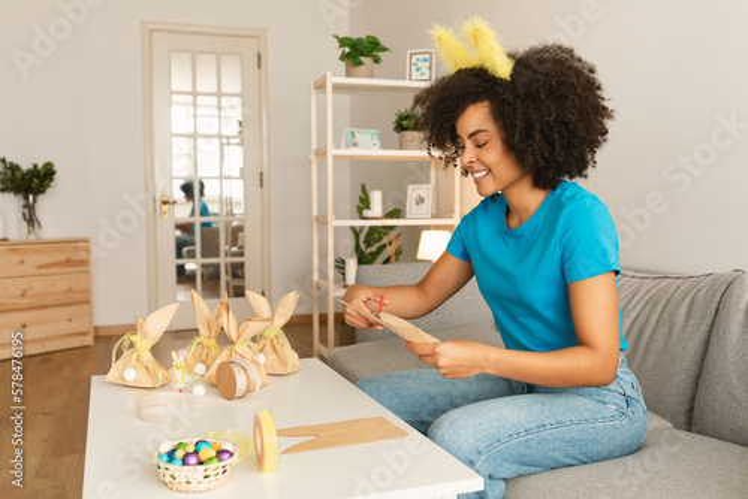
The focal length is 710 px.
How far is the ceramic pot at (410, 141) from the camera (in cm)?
390.8
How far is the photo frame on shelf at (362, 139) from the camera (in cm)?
384.2
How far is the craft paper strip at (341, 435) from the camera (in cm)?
125.6
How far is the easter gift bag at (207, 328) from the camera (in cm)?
167.5
